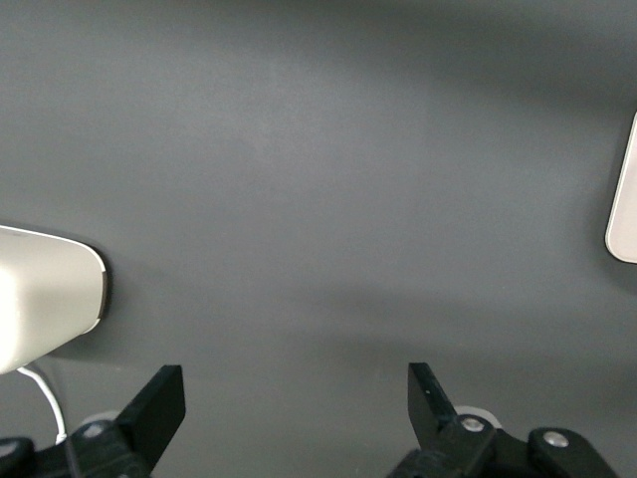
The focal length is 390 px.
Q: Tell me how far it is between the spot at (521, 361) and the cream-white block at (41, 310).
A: ~62.1 cm.
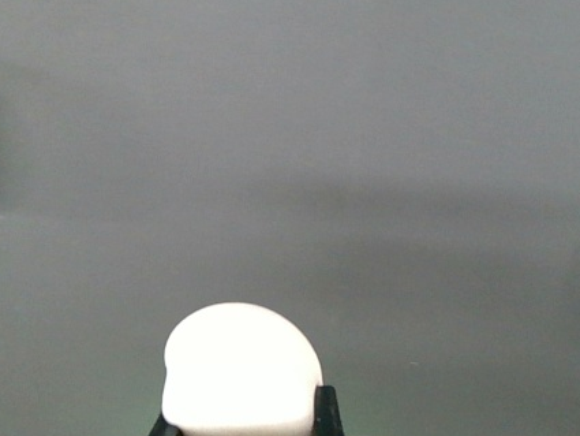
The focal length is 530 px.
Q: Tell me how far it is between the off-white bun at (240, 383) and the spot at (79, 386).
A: ~60.0 cm.
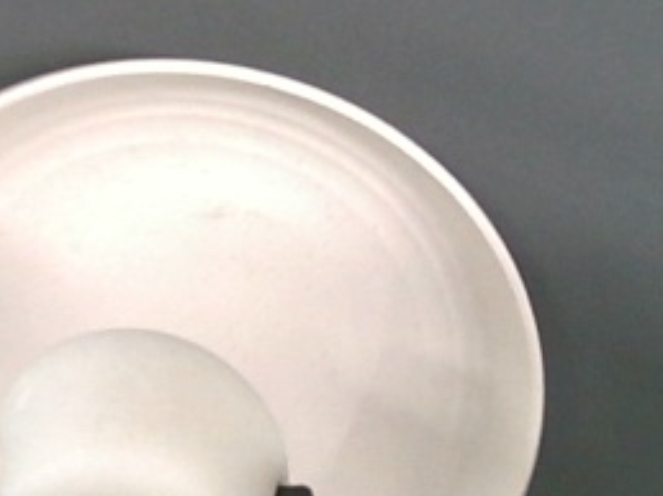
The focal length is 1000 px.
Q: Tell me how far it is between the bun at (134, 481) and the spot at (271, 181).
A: ~15.1 cm.
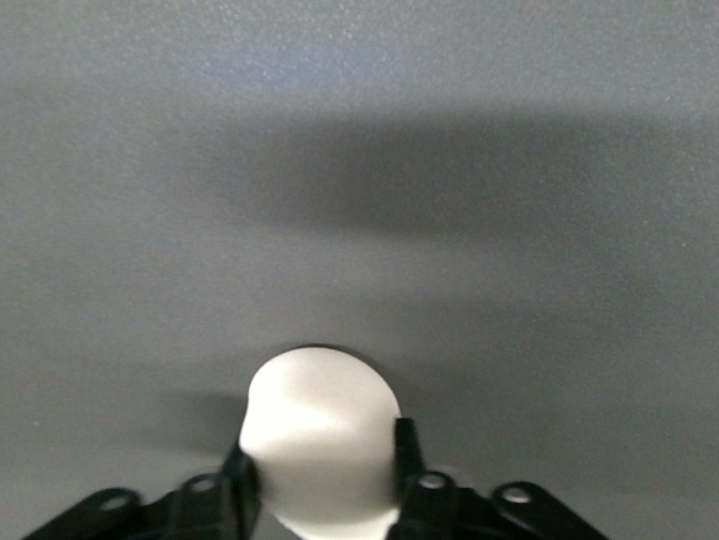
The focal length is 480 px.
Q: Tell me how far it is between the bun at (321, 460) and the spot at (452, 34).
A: ~11.5 cm.
